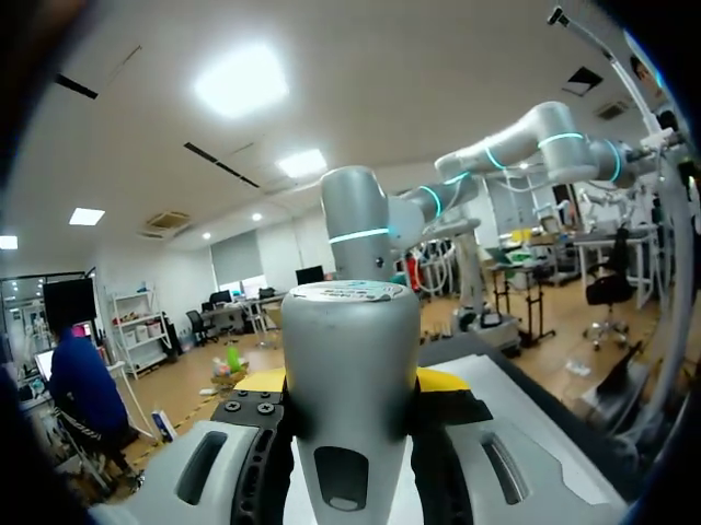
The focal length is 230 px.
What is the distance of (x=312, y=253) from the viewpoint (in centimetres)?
517.6

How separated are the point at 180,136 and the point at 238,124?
2.032 feet

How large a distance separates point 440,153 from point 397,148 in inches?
37.11

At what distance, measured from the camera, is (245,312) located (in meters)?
4.697

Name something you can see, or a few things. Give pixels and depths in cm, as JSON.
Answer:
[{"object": "probe", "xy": [348, 361], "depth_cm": 6.6}]

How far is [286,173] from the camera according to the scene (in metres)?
3.153

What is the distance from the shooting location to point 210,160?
6.876ft

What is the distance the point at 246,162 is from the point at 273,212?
6.907ft

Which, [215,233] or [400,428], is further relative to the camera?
[215,233]

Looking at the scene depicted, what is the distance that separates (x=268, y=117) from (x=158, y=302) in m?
4.295

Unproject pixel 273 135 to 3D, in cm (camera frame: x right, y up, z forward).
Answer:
(-90.9, 149.1, 211.0)

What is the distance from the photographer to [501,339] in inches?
63.46

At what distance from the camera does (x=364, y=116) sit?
2183 mm

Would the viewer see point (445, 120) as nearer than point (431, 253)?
Yes

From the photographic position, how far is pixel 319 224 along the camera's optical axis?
16.883 ft

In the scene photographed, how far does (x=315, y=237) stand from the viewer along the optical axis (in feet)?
16.932

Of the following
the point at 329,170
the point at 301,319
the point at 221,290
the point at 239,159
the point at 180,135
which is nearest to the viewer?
the point at 301,319

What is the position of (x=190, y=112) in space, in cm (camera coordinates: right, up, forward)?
(-143.1, 137.1, 124.3)
